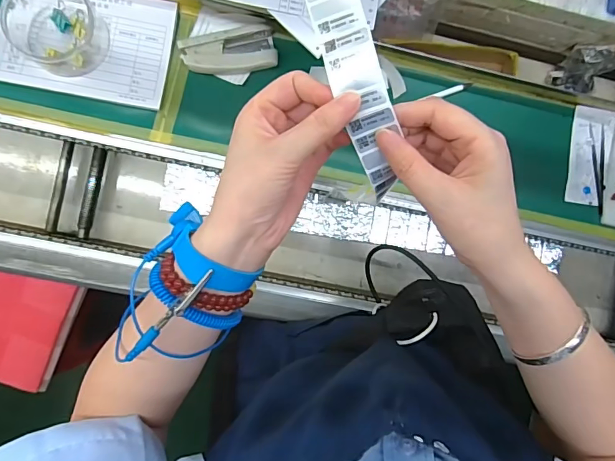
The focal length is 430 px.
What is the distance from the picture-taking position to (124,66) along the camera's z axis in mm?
542

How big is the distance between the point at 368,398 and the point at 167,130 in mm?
415

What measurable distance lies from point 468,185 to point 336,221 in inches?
17.38

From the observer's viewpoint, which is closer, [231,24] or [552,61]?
[231,24]

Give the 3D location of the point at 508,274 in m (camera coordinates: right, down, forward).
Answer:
(0.119, 0.026, 0.251)

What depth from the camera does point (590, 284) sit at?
0.721 m

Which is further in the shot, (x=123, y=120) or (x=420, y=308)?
(x=123, y=120)

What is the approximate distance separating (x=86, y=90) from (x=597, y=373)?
0.601 metres

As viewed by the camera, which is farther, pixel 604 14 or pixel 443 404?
pixel 604 14

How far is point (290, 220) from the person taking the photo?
274 millimetres

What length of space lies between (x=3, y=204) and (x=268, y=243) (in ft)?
1.900

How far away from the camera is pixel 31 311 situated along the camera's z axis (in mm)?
813

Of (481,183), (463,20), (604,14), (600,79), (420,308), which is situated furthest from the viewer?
(600,79)

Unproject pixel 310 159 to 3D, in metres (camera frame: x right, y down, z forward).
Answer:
(0.003, -0.049, 0.290)

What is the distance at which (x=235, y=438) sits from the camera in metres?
0.291

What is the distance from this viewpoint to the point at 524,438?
300 mm

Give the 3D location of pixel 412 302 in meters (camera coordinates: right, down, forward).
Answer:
(0.122, 0.081, 0.495)

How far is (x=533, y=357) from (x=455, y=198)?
0.136 m

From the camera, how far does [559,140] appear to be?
0.590 metres

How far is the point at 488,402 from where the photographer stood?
350 millimetres

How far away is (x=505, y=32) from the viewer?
0.631m

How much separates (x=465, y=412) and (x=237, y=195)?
0.222m

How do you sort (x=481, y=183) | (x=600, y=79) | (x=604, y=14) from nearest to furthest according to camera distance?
(x=481, y=183) → (x=604, y=14) → (x=600, y=79)
